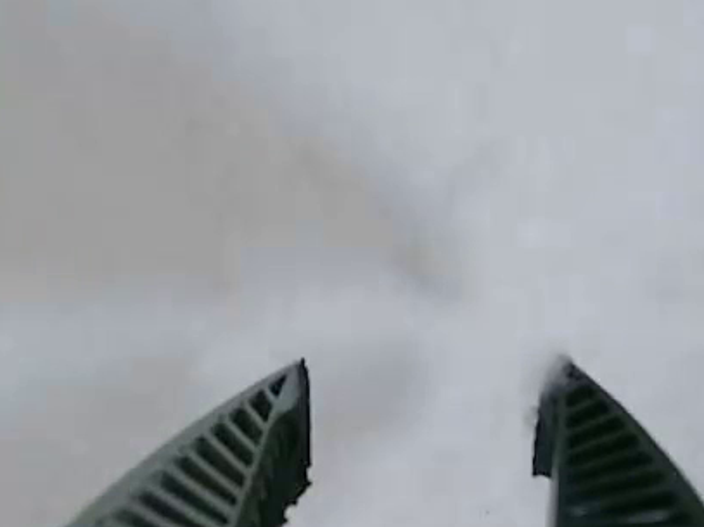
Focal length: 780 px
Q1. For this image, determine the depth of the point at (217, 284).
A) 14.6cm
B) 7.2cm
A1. A

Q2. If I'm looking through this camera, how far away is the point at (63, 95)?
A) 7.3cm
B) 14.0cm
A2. B

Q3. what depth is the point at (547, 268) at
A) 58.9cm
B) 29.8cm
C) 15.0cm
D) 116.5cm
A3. C

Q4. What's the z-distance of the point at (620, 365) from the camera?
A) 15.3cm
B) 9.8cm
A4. A

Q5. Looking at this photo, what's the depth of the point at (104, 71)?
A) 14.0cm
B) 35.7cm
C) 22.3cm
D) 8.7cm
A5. A

